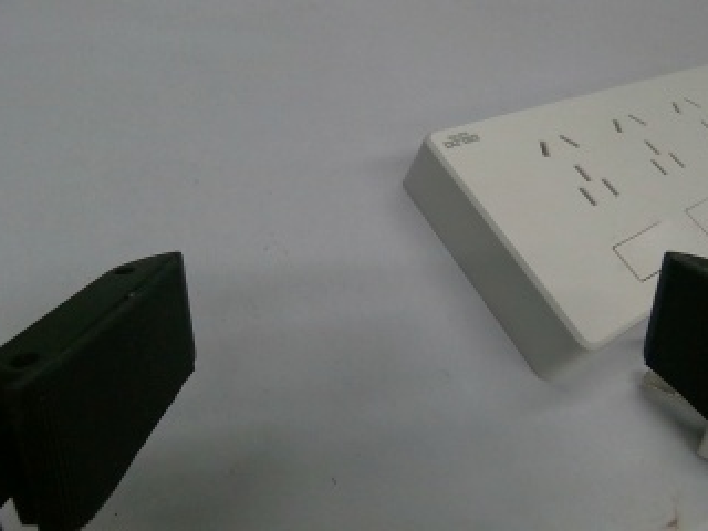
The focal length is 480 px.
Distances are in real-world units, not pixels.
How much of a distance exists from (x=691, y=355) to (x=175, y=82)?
7.17 inches

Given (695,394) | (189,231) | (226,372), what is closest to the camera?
(695,394)

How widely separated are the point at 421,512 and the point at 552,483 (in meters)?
0.040

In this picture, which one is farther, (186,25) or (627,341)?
(186,25)

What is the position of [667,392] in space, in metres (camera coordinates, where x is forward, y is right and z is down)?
(0.144, 0.098, 0.040)

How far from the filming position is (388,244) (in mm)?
163

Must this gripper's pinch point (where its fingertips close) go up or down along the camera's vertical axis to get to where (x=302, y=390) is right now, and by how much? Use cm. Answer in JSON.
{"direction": "down", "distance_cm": 2.6}

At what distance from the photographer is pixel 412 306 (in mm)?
152

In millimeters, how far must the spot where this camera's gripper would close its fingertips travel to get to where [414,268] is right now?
48

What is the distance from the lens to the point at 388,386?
137mm

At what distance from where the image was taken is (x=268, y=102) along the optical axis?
0.616 feet

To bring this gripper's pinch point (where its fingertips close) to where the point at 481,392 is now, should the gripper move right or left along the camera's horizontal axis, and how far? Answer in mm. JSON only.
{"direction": "right", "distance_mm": 20}

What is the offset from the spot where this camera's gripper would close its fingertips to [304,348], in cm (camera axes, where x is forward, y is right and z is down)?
(2.6, -3.2, 1.6)

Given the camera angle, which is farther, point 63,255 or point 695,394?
point 63,255

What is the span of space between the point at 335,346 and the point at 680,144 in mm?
165

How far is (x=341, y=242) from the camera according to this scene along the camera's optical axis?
16.0cm

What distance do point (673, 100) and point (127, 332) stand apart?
0.780 ft

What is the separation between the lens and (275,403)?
0.129 metres

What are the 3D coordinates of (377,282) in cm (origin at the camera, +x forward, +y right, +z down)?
(15.5, 0.8, 0.5)

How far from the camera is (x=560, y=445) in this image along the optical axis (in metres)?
0.137

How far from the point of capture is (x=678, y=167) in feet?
0.590

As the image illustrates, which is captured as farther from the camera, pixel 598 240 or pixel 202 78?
pixel 202 78

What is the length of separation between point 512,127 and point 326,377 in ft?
0.364

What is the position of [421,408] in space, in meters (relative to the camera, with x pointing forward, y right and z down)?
(0.135, 0.019, 0.040)

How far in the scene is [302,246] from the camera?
156 millimetres

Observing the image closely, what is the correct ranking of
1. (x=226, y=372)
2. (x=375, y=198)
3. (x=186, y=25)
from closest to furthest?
1. (x=226, y=372)
2. (x=375, y=198)
3. (x=186, y=25)

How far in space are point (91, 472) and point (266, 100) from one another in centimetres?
15.2
